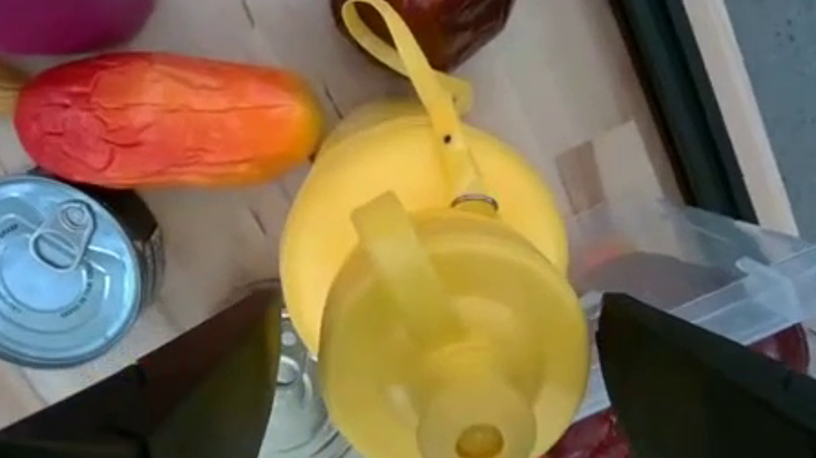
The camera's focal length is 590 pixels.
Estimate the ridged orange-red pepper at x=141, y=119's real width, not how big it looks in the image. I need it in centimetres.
4.8 centimetres.
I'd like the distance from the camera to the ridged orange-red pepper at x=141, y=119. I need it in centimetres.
21.3 centimetres.
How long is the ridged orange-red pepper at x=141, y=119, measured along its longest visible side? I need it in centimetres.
11.3 centimetres.
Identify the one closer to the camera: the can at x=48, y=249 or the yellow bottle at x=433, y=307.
The yellow bottle.
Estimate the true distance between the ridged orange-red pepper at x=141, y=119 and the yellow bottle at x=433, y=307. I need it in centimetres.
16.5 centimetres.
